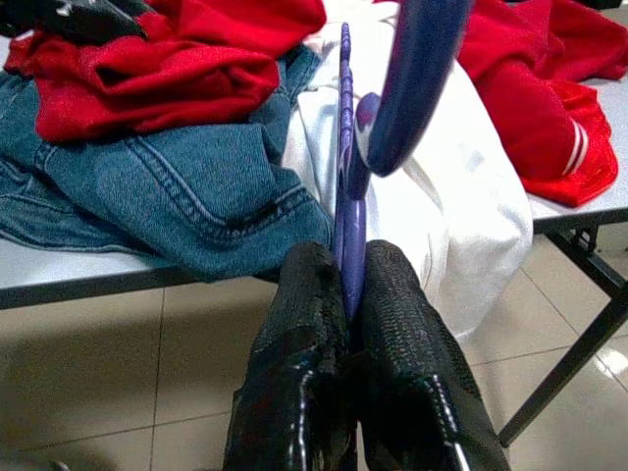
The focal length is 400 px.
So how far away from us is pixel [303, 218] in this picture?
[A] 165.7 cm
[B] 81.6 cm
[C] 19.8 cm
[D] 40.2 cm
C
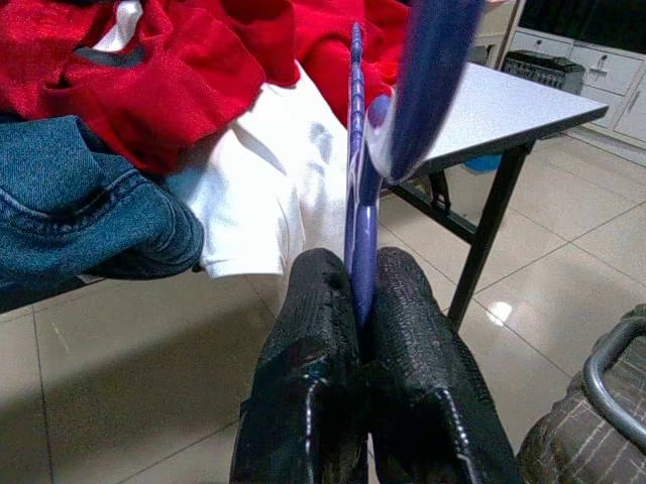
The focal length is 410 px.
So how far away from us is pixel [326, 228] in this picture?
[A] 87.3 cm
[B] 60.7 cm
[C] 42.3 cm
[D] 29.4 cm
D
